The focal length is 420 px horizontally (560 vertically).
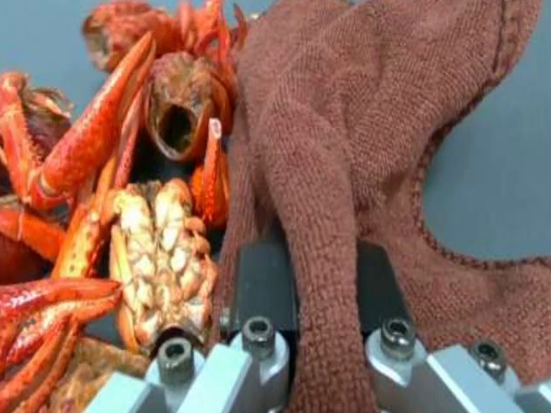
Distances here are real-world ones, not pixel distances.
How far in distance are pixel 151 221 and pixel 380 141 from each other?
0.089 meters

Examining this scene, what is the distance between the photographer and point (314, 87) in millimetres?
143

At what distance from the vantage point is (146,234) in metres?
0.159

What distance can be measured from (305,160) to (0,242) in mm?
127

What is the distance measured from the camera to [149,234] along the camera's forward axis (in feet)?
0.523

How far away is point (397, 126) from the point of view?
15.0 centimetres

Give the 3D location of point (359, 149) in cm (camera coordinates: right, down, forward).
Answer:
(2.8, -1.5, 14.5)

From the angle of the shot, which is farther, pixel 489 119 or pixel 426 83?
pixel 489 119

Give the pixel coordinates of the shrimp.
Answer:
(79, 155)

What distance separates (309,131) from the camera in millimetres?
129

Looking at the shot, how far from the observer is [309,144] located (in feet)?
0.410

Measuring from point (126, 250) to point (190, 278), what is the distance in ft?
0.089

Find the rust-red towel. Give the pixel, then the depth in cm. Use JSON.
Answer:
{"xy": [362, 132], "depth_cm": 14.7}

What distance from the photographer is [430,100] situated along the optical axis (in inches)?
6.07

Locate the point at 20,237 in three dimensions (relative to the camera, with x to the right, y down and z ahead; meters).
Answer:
(-0.104, 0.010, 0.168)

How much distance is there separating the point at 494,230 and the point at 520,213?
0.014 meters

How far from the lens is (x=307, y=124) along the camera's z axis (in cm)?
13.1

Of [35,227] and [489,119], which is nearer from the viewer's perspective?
[35,227]
